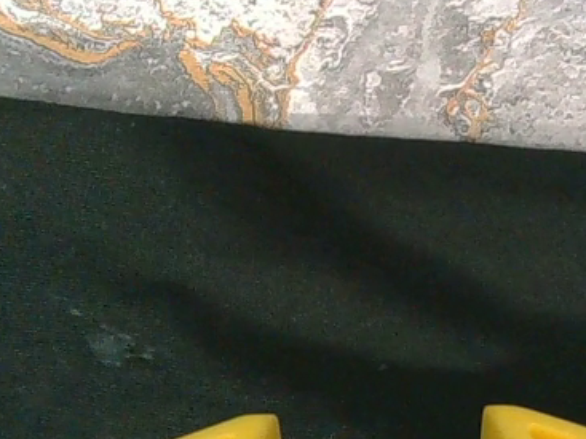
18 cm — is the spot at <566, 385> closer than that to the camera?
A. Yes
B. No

A. Yes

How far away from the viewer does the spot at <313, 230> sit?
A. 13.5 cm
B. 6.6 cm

A. 13.5 cm

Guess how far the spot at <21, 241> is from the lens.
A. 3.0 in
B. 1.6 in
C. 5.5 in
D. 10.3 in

C. 5.5 in

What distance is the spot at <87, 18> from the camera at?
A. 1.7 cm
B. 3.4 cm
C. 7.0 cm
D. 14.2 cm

D. 14.2 cm

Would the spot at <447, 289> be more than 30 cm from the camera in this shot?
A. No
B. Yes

A. No

